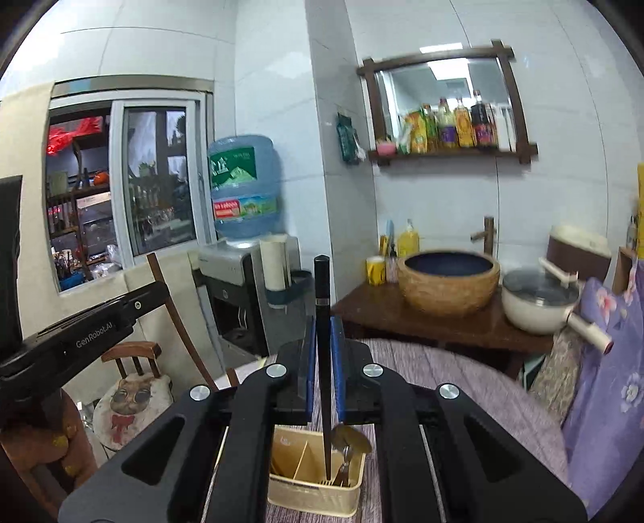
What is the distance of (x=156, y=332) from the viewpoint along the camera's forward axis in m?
0.806

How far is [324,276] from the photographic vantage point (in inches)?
4.23

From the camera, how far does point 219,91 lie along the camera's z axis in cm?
92.2

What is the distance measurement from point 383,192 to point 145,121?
114.8 centimetres

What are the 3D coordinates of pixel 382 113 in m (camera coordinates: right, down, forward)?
(0.275, -0.681, 0.983)

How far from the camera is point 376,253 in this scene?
1.187m

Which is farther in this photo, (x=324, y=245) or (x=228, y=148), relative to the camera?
(x=324, y=245)

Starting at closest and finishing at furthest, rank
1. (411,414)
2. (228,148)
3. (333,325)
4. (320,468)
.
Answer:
(411,414) → (333,325) → (320,468) → (228,148)

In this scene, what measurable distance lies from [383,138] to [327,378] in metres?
1.118

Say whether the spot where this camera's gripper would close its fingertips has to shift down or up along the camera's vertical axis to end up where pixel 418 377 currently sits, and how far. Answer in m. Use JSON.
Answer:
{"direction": "down", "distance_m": 0.227}

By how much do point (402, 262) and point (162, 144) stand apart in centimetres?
111.5

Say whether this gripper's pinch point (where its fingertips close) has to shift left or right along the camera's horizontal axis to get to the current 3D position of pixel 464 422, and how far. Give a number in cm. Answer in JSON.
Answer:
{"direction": "right", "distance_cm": 4.0}

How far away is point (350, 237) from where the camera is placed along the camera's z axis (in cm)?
99.7

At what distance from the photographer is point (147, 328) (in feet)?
2.542

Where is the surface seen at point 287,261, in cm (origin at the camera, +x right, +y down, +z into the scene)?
(-11.3, 0.6, 80.0)

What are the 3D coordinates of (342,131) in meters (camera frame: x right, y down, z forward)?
(0.074, -0.489, 0.856)

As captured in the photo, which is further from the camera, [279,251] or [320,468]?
[279,251]

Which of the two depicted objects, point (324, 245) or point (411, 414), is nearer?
point (411, 414)

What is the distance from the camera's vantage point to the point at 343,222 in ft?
3.126

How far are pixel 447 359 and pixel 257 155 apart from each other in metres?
0.857

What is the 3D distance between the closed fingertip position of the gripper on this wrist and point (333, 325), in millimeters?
21

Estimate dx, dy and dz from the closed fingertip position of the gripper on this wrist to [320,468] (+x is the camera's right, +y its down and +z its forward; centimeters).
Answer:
(-0.4, 24.2, 11.4)

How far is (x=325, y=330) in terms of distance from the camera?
0.111 m

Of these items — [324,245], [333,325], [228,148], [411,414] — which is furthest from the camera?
[324,245]

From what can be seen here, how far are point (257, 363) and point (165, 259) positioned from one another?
595 mm

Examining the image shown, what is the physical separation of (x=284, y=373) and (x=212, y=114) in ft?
3.997

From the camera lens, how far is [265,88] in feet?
2.840
